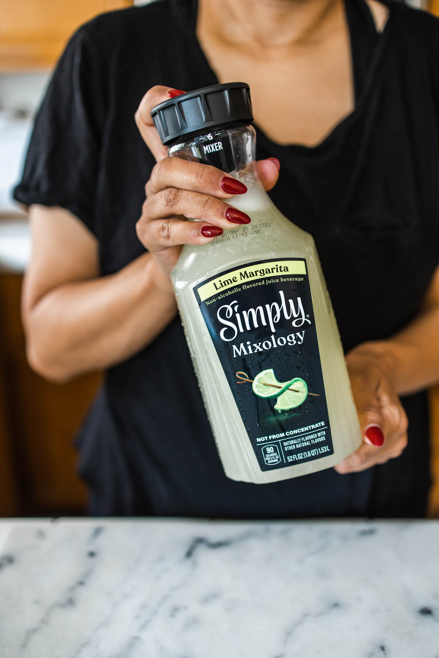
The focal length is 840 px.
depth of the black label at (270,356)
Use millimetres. It's roughly 533mm from the lens.
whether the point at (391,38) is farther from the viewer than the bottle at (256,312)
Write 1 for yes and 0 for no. 1
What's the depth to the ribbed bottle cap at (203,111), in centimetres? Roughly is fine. 50cm, roughly.
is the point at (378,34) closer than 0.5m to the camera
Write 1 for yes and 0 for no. 0
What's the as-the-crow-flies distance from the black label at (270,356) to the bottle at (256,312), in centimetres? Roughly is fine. Estimated: 3cm.
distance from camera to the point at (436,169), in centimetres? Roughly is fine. 73cm or so.
